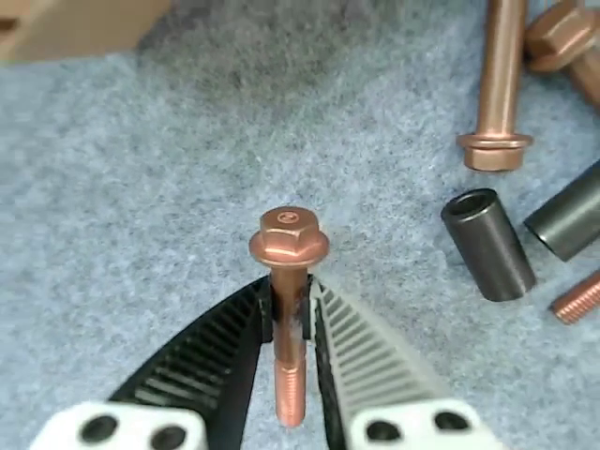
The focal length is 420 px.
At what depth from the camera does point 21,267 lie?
0.156 m

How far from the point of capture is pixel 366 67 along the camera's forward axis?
0.124m

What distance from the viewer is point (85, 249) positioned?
0.151 metres

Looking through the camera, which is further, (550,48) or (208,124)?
(208,124)

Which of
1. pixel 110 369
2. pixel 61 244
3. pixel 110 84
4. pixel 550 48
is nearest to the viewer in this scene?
pixel 550 48

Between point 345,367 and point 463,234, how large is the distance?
63 millimetres

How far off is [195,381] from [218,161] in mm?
73

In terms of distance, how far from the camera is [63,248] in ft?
0.497

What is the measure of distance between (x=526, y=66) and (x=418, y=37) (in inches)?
1.27

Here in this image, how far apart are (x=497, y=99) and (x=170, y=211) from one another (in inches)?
4.17

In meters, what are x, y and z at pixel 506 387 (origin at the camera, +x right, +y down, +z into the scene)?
(0.082, 0.064, 0.167)

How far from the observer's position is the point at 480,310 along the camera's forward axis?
0.155 m

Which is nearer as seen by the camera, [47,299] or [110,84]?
[110,84]

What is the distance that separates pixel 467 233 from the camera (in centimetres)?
12.8

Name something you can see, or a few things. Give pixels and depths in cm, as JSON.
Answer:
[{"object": "bolt", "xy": [290, 247], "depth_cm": 11.1}, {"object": "grey carpet", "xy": [141, 187], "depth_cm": 14.1}]

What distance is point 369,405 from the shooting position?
7.8 centimetres

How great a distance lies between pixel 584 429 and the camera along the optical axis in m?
0.174

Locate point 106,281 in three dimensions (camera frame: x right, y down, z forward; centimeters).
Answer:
(-7.1, 2.1, 15.6)
